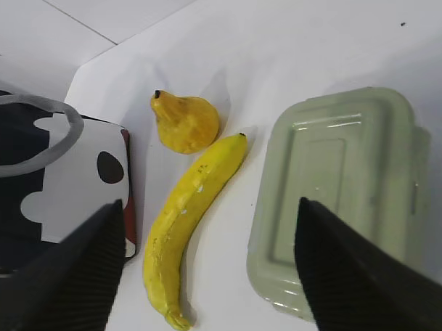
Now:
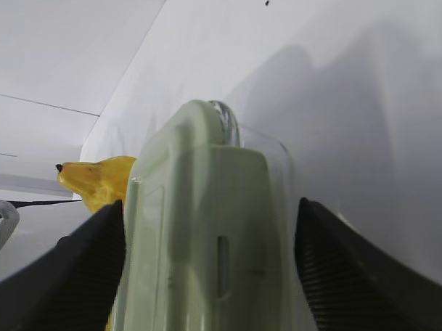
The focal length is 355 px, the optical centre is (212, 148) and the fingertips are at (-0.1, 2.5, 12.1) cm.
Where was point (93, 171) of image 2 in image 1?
[182, 105]
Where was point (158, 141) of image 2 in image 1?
[330, 105]
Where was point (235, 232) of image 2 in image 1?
[420, 180]
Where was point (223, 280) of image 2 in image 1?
[414, 205]
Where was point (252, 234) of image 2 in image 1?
[425, 184]
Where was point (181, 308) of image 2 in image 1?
[378, 217]
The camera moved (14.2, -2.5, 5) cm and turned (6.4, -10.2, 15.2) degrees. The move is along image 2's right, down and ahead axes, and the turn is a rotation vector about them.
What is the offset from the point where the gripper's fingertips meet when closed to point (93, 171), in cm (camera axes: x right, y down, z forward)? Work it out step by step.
Match in image 1: (182, 105)
Lens distortion: small
Without the rotation = (182, 105) rotated by (-6.4, 10.2, -15.2) degrees = (240, 145)
Shift in x = 240 − 93 = 147 px
Pixels from centre = 240 − 212 = 28 px
Depth = (focal length × move right − pixels from centre × move ahead) ÷ shift = (355 × 14.2 − 28 × 5) ÷ 147 = (5041 − 140) ÷ 147 = 4901 ÷ 147 = 33.3 cm
Right of the camera ≈ -11.0 cm
Down from the camera ≈ 2.2 cm
Offset = (right, down, depth) − fingertips = (-11.0, 2.2, 33.3) − (-0.1, 2.5, 12.1) = (-10.9, -0.3, 21.2) cm
Is that point where the fingertips would close? no
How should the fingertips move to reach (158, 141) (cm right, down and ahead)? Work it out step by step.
Match in image 1: (330, 105)
Lens distortion: small
Without the rotation = (330, 105) rotated by (-6.4, 10.2, -15.2) degrees = (391, 103)
Shift in x = 391 − 158 = 233 px
Pixels from centre = 391 − 212 = 179 px
Depth = (focal length × move right − pixels from centre × move ahead) ÷ shift = (355 × 14.2 − 179 × 5) ÷ 233 = (5041 − 895) ÷ 233 = 4146 ÷ 233 = 17.8 cm
Right of the camera = (x − centre x) × depth ÷ focal length = (158 − 212) × 17.8 ÷ 355 = -2.7 cm
Down from the camera = (y − centre y) × depth ÷ focal length = (141 − 148) × 17.8 ÷ 355 = -0.4 cm
Offset = (right, down, depth) − fingertips = (-2.7, -0.4, 17.8) − (-0.1, 2.5, 12.1) = (-2.6, -2.9, 5.7) cm
Is that point where the fingertips would close? no
